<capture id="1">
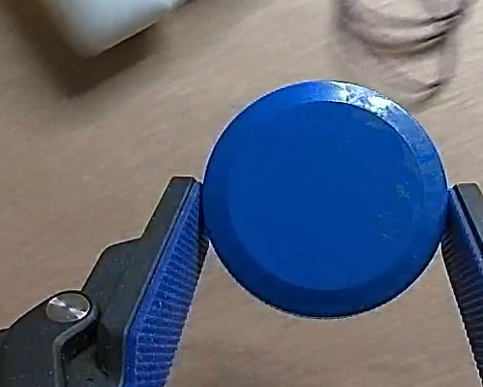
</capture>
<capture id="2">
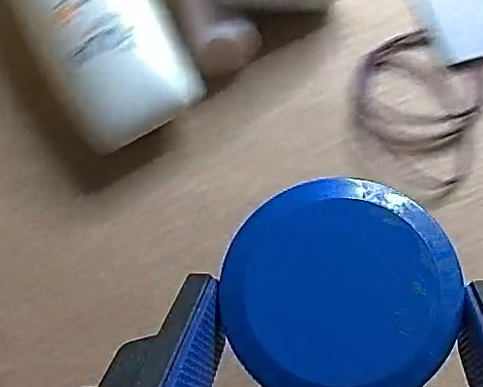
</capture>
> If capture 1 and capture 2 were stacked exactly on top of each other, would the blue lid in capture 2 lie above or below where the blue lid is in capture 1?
Below
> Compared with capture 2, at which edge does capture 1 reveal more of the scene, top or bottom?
Bottom
